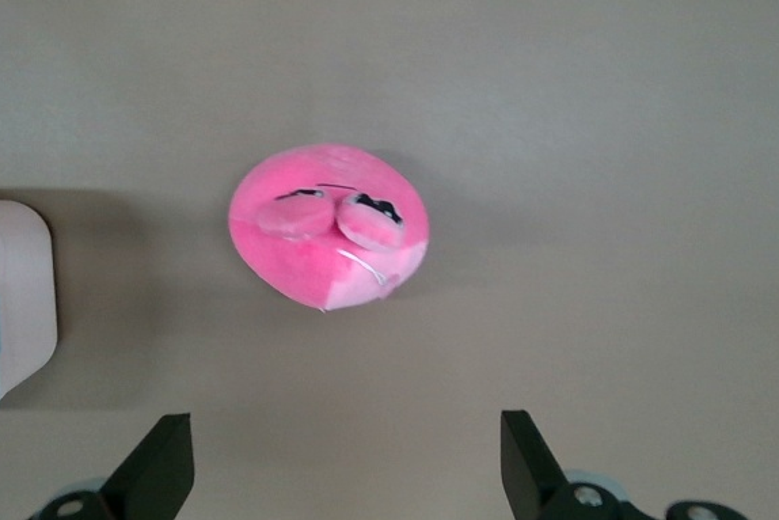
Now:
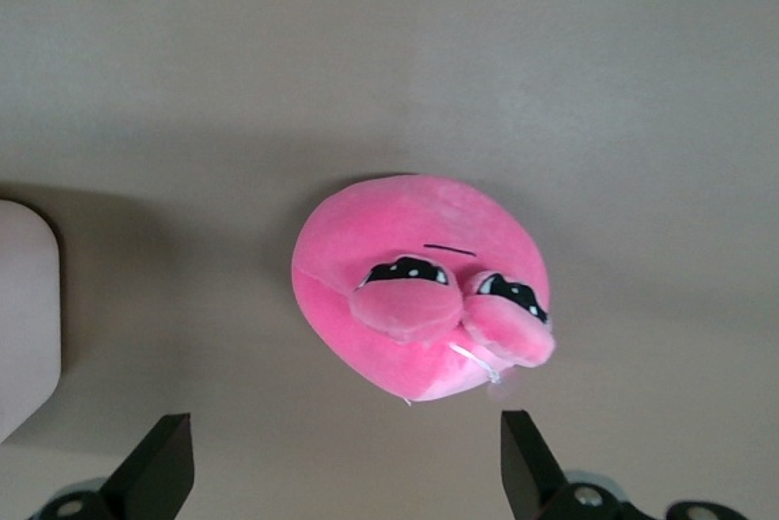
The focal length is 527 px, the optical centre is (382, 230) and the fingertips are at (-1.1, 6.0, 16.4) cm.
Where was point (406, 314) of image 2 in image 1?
[290, 214]
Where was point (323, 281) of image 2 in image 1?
[247, 221]
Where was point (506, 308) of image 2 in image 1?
[365, 210]
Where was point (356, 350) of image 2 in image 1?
[275, 269]
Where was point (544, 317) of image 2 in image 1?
[399, 219]
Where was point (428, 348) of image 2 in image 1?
[322, 253]
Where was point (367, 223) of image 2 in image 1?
[275, 174]
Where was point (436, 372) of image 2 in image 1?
[332, 274]
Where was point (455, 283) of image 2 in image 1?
[330, 198]
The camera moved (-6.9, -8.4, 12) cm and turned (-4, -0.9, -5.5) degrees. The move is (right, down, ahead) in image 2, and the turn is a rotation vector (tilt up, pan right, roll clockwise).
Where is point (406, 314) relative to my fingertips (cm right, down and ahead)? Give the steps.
In image 1: (290, 214)
Lens distortion: small
With the camera's turn undone = (290, 214) rotated by (4, 0.9, 5.5) degrees = (302, 169)
Disparity in y = 169 - 314 = -145 px
Pixels from centre = 169 - 230 = -61 px
Depth = (focal length · move down - pixels from centre · move ahead) / disparity = (527 · (-8.4) - (-61) · 12) / (-145) = (-4426.8 - (-732)) / (-145) = -3694.8 / (-145) = 25.5 cm
Right of the camera = (x - centre x) · depth / focal length = (406 - 382) · 25.5 / 527 = 1.2 cm
Down from the camera = (y - centre y) · depth / focal length = (314 - 230) · 25.5 / 527 = 4.1 cm
Offset = (right, down, depth) - fingertips = (1.2, 4.1, 25.5) - (-1.1, 6.0, 16.4) = (2.3, -1.9, 9.1) cm
If I closed now, would that point be between the fingertips? no
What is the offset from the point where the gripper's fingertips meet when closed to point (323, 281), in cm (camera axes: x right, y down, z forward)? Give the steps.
In image 1: (247, 221)
Lens distortion: small
With the camera's turn undone = (247, 221) rotated by (4, 0.9, 5.5) degrees = (258, 172)
Disparity in y = 172 - 281 = -109 px
Pixels from centre = 172 - 230 = -58 px
Depth = (focal length · move down - pixels from centre · move ahead) / disparity = (527 · (-8.4) - (-58) · 12) / (-109) = (-4426.8 - (-696)) / (-109) = -3730.8 / (-109) = 34.2 cm
Right of the camera = (x - centre x) · depth / focal length = (323 - 382) · 34.2 / 527 = -3.8 cm
Down from the camera = (y - centre y) · depth / focal length = (281 - 230) · 34.2 / 527 = 3.3 cm
Offset = (right, down, depth) - fingertips = (-3.8, 3.3, 34.2) - (-1.1, 6.0, 16.4) = (-2.7, -2.7, 17.8) cm
If I closed now, would that point be between the fingertips? no
